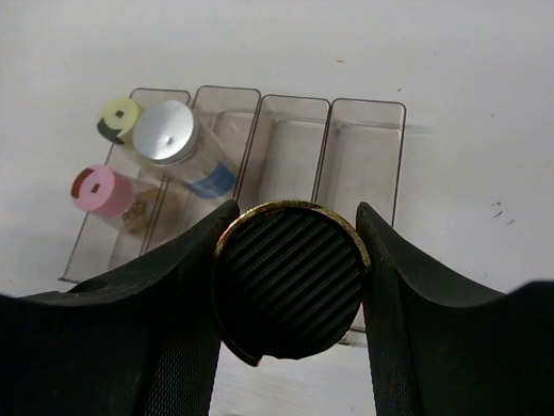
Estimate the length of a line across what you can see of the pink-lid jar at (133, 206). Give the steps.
Physical size ≈ 12.4 cm
Endpoints: (72, 183), (176, 222)
Apparent size = √((176 − 72)² + (222 − 183)²) = 111 px
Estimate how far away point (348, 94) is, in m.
0.515
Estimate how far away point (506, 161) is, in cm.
45.3
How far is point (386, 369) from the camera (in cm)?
8.6
